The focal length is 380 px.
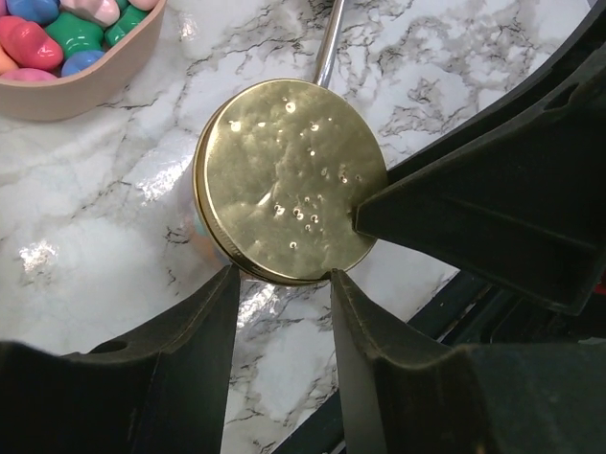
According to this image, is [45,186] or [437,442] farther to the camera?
[45,186]

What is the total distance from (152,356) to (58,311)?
131mm

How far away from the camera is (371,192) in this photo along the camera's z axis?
163 mm

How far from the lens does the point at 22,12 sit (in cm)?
15.5

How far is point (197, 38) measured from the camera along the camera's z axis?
0.675ft

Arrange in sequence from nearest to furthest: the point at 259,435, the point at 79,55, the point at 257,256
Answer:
the point at 257,256
the point at 79,55
the point at 259,435

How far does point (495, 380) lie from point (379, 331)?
0.173ft

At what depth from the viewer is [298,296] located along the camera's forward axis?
0.702ft

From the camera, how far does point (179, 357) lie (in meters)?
0.068

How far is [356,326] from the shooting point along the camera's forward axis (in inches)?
3.41

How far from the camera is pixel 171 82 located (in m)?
0.197

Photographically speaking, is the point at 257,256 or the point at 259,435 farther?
the point at 259,435

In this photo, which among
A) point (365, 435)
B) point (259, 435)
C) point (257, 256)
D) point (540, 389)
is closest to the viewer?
point (540, 389)

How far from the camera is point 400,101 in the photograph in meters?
0.264

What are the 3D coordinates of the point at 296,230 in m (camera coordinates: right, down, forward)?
(-0.002, 0.001, 0.144)

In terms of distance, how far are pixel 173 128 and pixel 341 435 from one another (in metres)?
0.198

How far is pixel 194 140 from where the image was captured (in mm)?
199

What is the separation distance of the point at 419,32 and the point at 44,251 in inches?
11.03

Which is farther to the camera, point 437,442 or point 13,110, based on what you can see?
point 13,110

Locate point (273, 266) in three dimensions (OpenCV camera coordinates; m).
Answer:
(-0.011, 0.015, 0.138)

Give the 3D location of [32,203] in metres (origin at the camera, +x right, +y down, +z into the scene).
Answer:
(-0.120, -0.010, 0.165)

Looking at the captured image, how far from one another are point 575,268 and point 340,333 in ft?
0.254

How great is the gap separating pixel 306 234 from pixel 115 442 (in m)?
0.102
